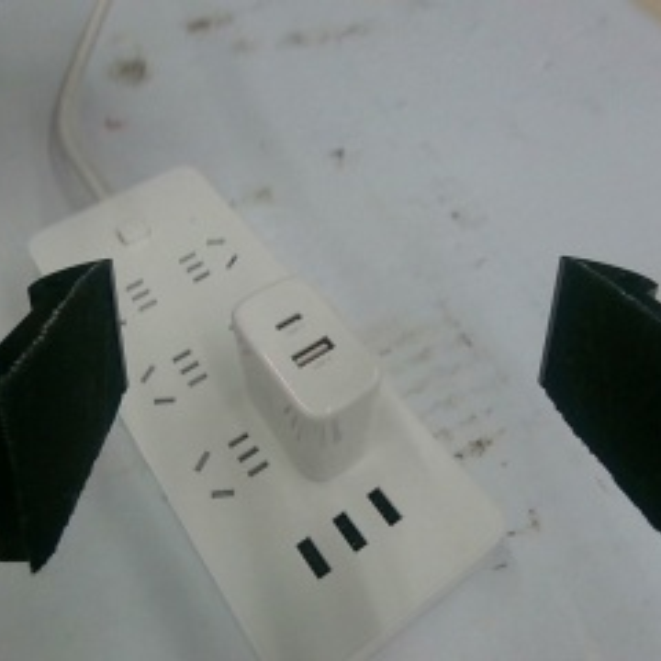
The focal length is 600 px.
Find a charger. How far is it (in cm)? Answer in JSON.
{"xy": [307, 373], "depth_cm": 16.6}
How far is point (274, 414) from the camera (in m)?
0.192
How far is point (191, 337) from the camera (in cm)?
23.4
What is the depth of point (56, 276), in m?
0.099
